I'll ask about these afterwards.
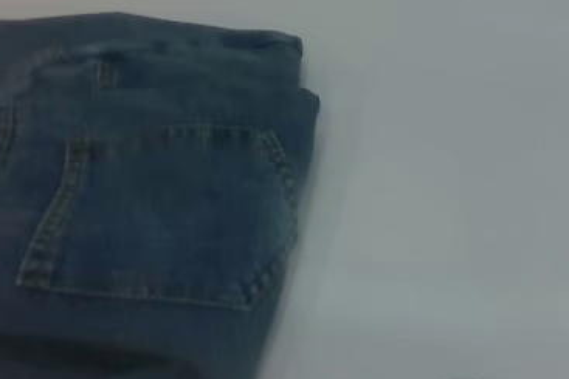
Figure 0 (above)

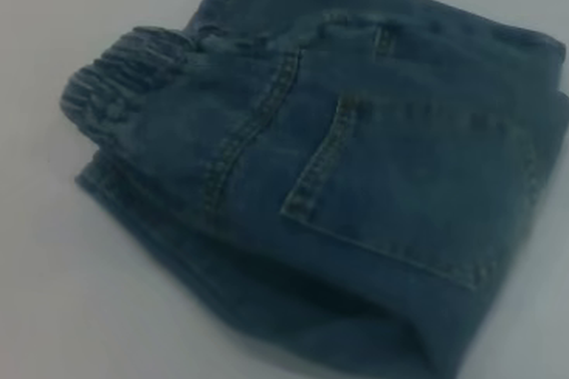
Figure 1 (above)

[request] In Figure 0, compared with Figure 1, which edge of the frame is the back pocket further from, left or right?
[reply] Right
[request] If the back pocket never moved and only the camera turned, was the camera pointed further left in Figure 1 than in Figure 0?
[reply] Yes
